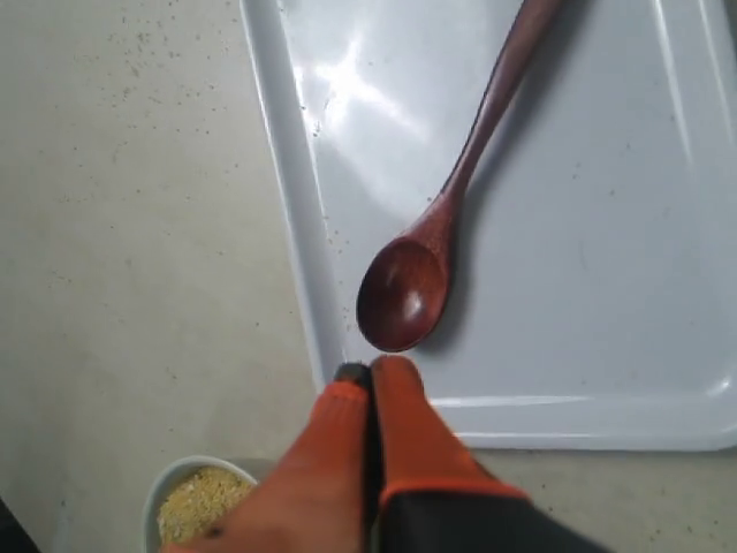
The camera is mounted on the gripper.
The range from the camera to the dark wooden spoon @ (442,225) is 24 centimetres.
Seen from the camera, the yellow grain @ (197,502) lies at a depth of 28 centimetres.
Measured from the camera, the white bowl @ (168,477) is 29 centimetres away.
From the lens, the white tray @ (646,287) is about 20 centimetres away.
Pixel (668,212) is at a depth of 20 centimetres.
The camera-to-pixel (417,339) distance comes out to 25 centimetres.
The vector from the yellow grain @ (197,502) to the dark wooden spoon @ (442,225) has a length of 18 centimetres.
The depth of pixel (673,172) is 19 centimetres.
